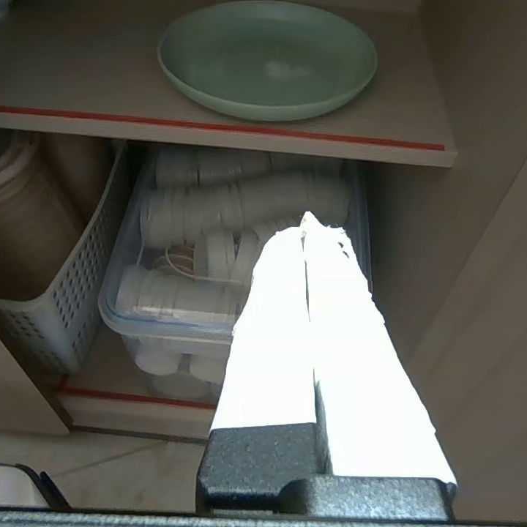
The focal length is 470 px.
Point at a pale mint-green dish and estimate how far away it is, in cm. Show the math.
Position in the image: (271, 61)
Edge pixels: (159, 60), (376, 60)
Span in the image = 376 - 159 = 217 px
Real span ≈ 19.9 cm
Depth = focal length * real span / span in the image = 470 * 19.9 / 217 = 43.1 cm
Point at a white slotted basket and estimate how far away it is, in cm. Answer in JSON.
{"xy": [53, 320], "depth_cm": 58.6}
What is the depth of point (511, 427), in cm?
28.0
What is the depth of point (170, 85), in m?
0.43
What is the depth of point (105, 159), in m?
0.69
